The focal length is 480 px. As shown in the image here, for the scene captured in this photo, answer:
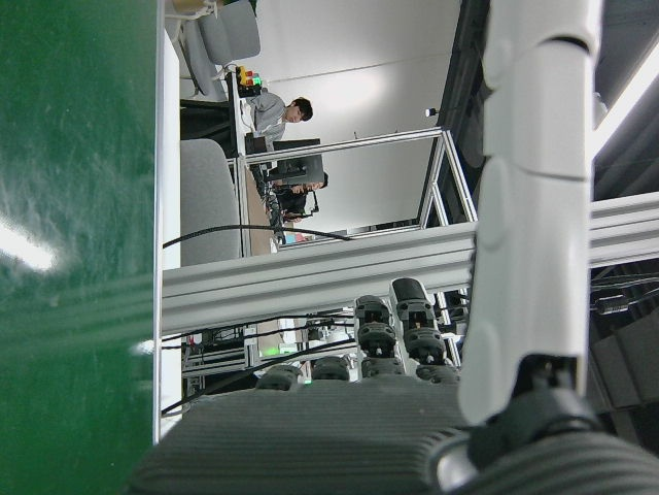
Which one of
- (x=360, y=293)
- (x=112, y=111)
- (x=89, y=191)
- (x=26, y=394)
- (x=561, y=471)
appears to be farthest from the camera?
(x=360, y=293)

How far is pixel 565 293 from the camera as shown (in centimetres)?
6.5

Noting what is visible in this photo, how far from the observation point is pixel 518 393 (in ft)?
0.215

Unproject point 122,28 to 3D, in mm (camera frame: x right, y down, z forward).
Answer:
(-155, -166, 354)

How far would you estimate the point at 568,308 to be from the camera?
0.065m

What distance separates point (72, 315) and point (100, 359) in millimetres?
33

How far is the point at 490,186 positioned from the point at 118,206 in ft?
0.892

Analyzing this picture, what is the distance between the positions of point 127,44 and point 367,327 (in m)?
0.287

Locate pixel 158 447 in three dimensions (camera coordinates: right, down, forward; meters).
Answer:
(-0.028, 0.031, 0.076)

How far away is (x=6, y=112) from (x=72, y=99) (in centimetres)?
6.6

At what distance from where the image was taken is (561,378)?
0.064 meters

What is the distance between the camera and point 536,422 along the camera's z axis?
61 millimetres

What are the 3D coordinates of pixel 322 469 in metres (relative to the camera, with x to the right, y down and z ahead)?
(-0.001, 0.032, 0.070)

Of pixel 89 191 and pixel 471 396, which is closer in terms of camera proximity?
pixel 471 396

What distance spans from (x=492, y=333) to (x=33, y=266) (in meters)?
0.196

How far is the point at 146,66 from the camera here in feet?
1.315

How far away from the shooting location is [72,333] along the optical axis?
0.221 m

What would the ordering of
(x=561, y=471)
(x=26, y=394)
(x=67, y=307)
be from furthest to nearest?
(x=67, y=307) → (x=26, y=394) → (x=561, y=471)

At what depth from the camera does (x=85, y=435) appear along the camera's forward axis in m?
0.220

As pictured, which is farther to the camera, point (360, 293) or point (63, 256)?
point (360, 293)

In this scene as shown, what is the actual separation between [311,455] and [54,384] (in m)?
0.174

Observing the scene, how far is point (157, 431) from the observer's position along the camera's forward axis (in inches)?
11.96
